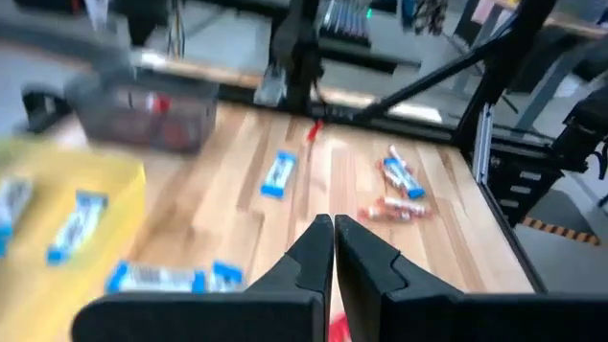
**Question:** Range to the surface at (526,107)? In centimetres, please. A rough figure will do. Don't use digits.
**Answer:** two hundred sixteen centimetres

**Question:** How far into the scene is the surface at (332,89), counting from the camera? In centimetres, please. A rough figure will do. Don't use digits.
**Answer:** seventy-seven centimetres

**Question:** From this vantage point, how far off is the surface at (240,196)? In centimetres, please. A rough figure will do. Don't use digits.
**Answer:** forty-four centimetres

**Question:** I'm checking: the surface at (254,164) further than 100 centimetres from the camera? Answer yes or no.
**Answer:** no

**Question:** Is the surface at (47,17) or the surface at (385,271) the nearer one?
**Answer:** the surface at (385,271)

**Question:** Quick one: depth of the surface at (455,327)? In centimetres, please. A rough figure will do. Don't use digits.
**Answer:** four centimetres

